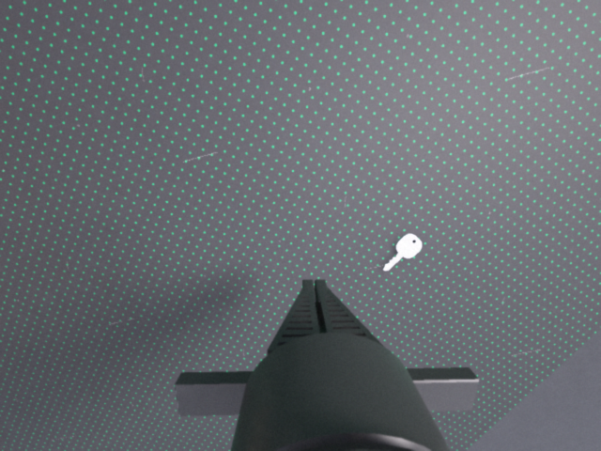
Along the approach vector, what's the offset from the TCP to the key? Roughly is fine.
8 cm
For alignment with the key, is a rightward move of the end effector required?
yes
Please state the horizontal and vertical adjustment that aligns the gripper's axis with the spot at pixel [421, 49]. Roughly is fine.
right by 9 cm; up by 16 cm
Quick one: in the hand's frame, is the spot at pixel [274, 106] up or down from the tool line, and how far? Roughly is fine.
up by 12 cm
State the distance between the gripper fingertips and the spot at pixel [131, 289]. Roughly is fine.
20 cm
